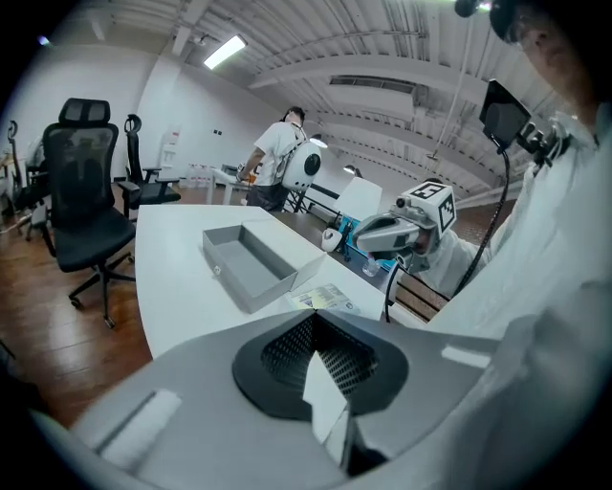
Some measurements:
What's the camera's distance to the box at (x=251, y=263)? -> 0.38 meters
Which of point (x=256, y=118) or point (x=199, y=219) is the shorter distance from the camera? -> point (x=199, y=219)
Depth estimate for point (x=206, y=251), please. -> 0.34 meters
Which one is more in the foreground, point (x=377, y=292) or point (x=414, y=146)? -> point (x=377, y=292)
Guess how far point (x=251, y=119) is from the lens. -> 3.27 meters
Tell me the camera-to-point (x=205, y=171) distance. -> 3.06 meters
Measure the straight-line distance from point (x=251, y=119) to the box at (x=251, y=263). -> 4.93 meters
